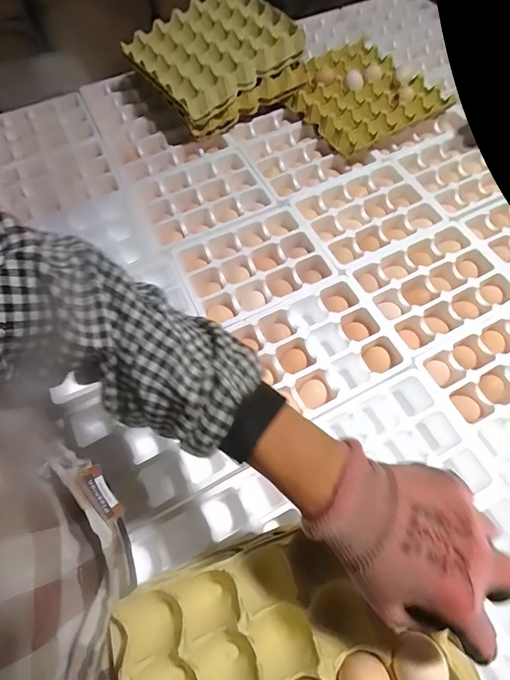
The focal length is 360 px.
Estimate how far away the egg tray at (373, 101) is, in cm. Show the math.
Opposite edges: (287, 106), (455, 99)
True span ≈ 36.6 cm
Apparent span = √((455 − 287)² + (106 − 99)²) = 168 px
Distance from the camera = focal length × true span ÷ apparent span = 360 × 36.6 ÷ 168 = 78.4 cm
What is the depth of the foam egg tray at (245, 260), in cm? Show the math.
Opposite edges: (194, 292), (310, 239)
True span ≈ 22.6 cm
Apparent span = √((310 − 194)² + (292 − 239)²) = 128 px
Distance from the camera = focal length × true span ÷ apparent span = 360 × 22.6 ÷ 128 = 63.6 cm
